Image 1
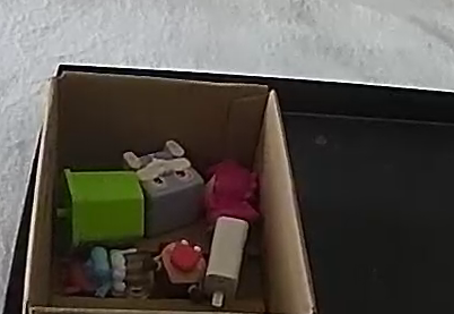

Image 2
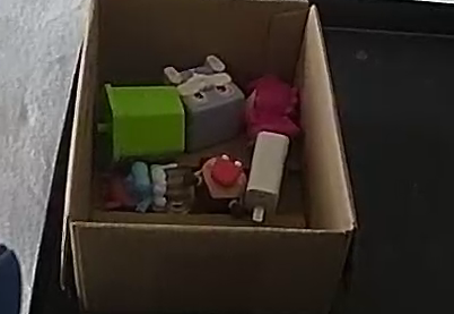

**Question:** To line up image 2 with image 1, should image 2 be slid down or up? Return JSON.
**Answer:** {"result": "down"}

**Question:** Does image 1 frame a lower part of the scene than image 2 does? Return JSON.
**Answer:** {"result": "no"}

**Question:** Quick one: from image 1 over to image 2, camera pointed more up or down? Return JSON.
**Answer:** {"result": "down"}

